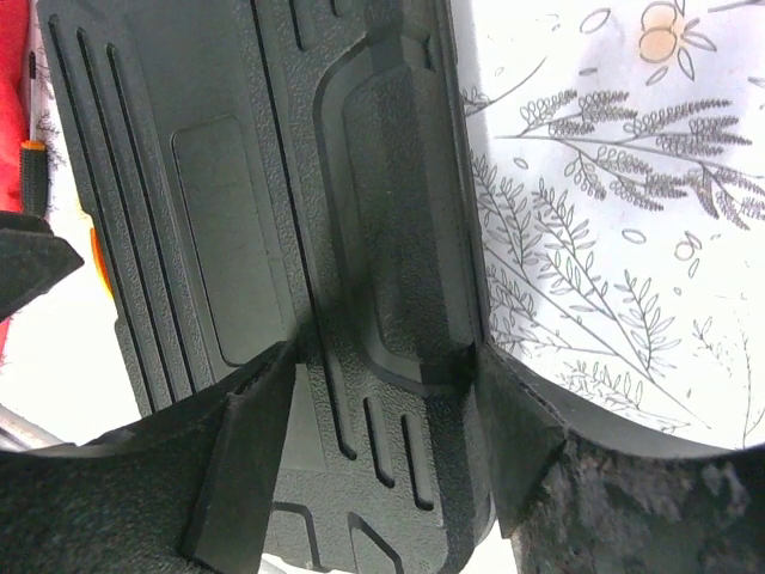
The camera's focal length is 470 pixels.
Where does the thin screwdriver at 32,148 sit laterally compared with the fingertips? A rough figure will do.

20 cm left.

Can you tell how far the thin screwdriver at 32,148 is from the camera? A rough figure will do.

About 26 cm.

